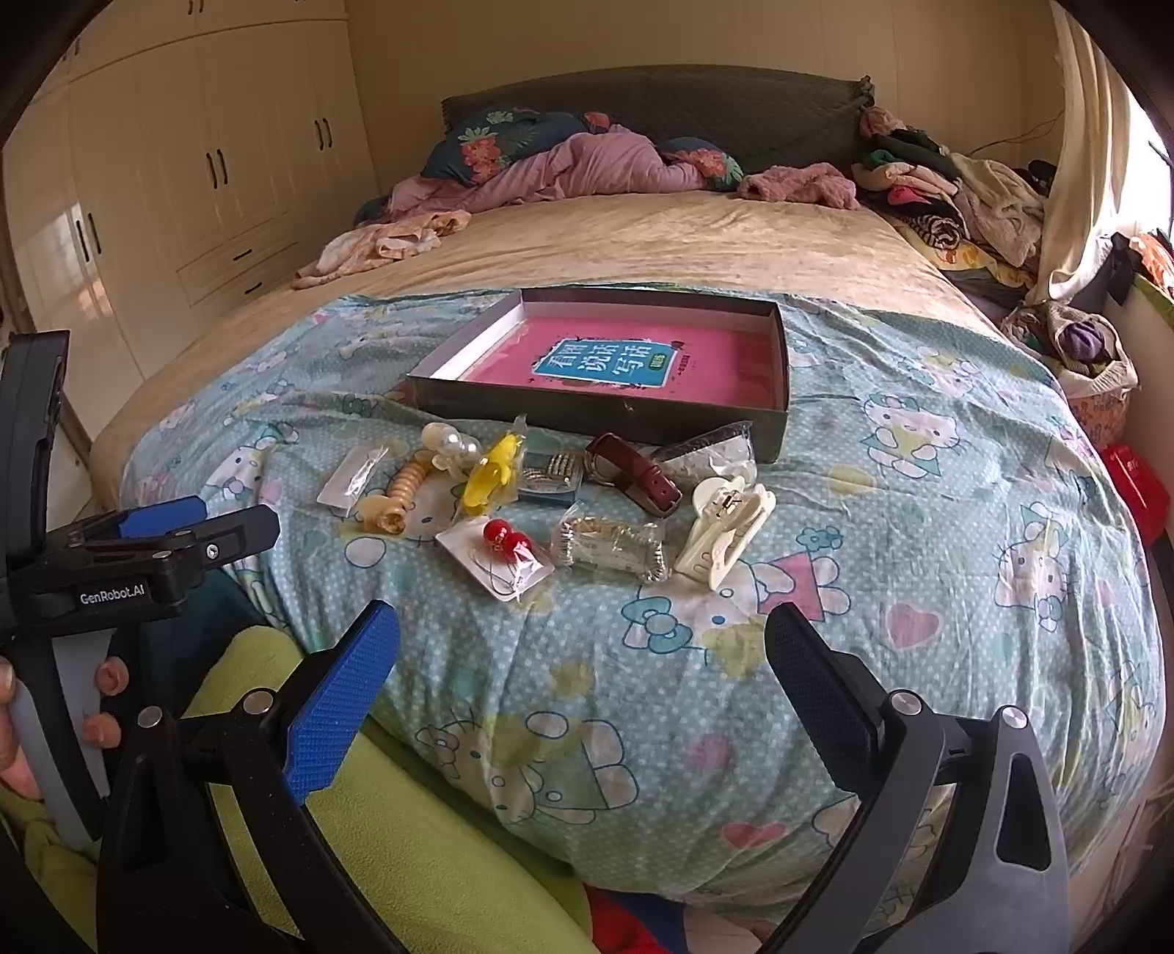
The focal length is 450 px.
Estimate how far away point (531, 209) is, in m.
1.263
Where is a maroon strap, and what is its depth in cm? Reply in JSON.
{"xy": [642, 478], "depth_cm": 25.4}
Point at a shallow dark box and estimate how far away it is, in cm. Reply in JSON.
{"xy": [572, 316], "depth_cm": 50.3}
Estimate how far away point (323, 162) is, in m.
1.862
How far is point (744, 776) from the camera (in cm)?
17.0
